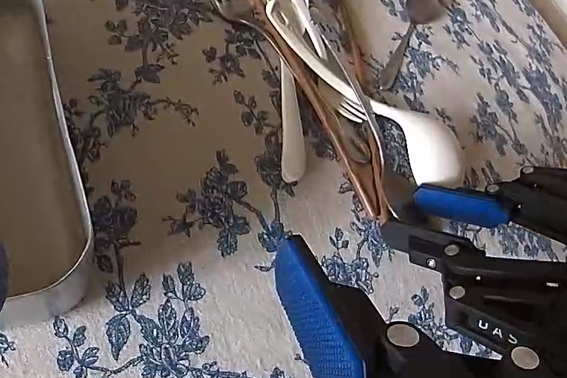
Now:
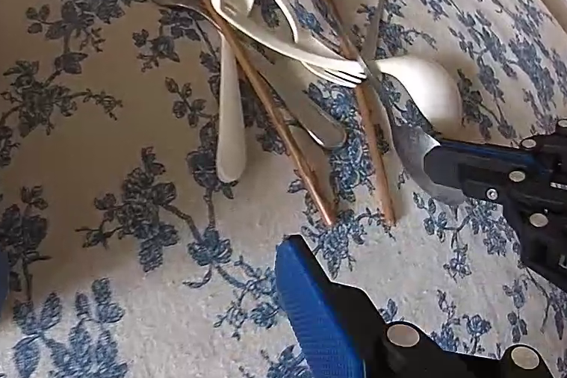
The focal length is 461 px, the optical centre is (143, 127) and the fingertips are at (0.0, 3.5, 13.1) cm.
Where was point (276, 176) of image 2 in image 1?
[329, 178]
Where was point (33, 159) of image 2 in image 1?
[120, 157]
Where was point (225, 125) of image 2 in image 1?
[287, 133]
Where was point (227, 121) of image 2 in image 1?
[289, 130]
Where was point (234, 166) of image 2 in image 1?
[296, 169]
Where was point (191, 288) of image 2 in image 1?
[261, 271]
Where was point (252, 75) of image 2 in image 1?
[308, 91]
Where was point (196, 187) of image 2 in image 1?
[264, 186]
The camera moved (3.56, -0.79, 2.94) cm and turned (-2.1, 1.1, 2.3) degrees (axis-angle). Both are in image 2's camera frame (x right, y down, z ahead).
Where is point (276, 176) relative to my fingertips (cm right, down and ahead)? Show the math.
In image 1: (329, 178)
Lens distortion: too large to triangulate
Depth by eye ≈ 21.5 cm
Right of the camera ≈ 6.4 cm
Down from the camera ≈ 2.4 cm
Offset = (right, down, depth) - fingertips = (6.4, 2.4, 21.5) - (0.0, 3.5, 13.1) = (6.4, -1.1, 8.4) cm
Between the fingers? no
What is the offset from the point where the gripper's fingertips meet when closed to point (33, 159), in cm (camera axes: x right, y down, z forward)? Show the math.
In image 1: (120, 157)
Lens distortion: small
Corrected for the turn = (120, 157) rotated by (2.1, -1.1, -2.3) degrees = (112, 141)
Shift in x = 112 - 33 = 79 px
Pixels from centre = 112 - 143 = -31 px
Depth = (focal length · move right - pixels from centre · move ahead) / shift = (461 · 3.56 - (-31) · 2.94) / 79 = (1641.16 - (-91.14)) / 79 = 1732.3 / 79 = 21.9 cm
Right of the camera ≈ -5.4 cm
Down from the camera ≈ 1.6 cm
Offset = (right, down, depth) - fingertips = (-5.4, 1.6, 21.9) - (0.0, 3.5, 13.1) = (-5.4, -1.9, 8.8) cm
Between the fingers? no
